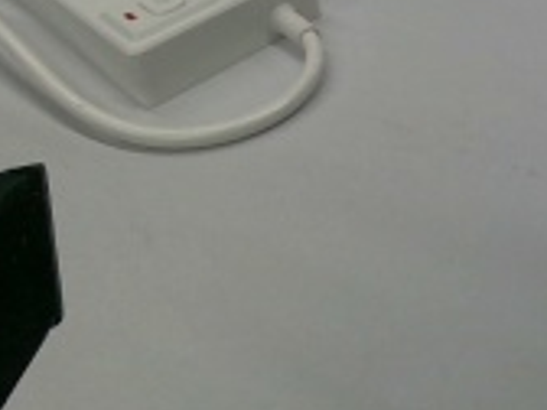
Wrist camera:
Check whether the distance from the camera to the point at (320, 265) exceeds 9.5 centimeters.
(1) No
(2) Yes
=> 2
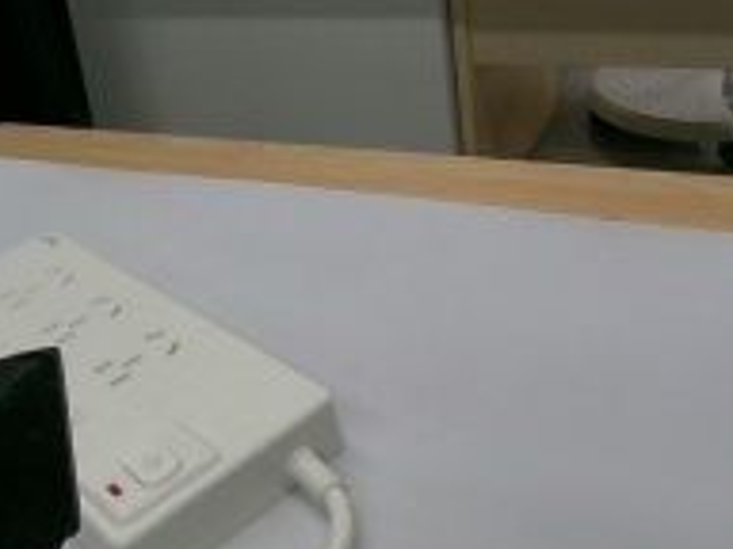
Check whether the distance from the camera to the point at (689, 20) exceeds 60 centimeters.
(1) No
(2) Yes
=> 2
